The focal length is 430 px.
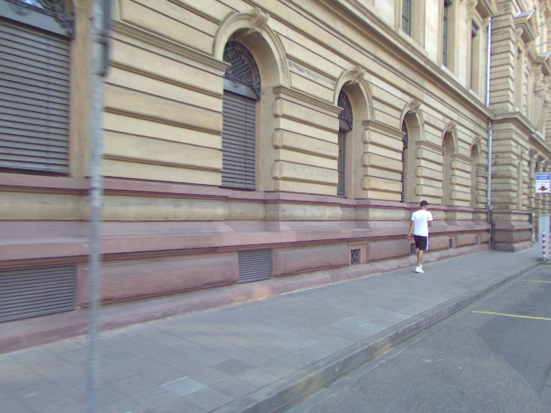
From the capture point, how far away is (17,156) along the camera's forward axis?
4711 mm

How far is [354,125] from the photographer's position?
1054 cm

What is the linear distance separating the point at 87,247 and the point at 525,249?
19393 mm

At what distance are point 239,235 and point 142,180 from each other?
1758mm

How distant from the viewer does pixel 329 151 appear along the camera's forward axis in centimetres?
887

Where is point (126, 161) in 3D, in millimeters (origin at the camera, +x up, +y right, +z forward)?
(536, -1847, 5302)

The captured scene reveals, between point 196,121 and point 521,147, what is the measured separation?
1815cm

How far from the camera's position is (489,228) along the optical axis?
19.0 metres

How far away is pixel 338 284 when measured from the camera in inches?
324

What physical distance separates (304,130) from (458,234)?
9.52 meters

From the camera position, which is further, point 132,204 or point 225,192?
point 225,192

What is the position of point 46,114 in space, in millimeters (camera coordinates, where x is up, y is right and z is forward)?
(1028, -2667, 4965)

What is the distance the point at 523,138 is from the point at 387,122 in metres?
12.5

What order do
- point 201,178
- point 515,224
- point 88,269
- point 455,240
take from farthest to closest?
point 515,224 > point 455,240 > point 201,178 > point 88,269

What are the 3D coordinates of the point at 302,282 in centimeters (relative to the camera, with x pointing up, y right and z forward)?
(-132, 49, 777)

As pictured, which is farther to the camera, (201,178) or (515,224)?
(515,224)

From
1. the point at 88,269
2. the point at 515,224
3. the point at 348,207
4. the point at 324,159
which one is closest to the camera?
the point at 88,269

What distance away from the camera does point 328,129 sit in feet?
29.4

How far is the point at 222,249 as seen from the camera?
6.46 metres

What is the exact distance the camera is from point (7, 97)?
4641 mm

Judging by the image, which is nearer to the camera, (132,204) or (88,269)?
(88,269)

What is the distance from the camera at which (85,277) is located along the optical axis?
471cm

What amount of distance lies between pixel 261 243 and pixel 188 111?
7.52 ft
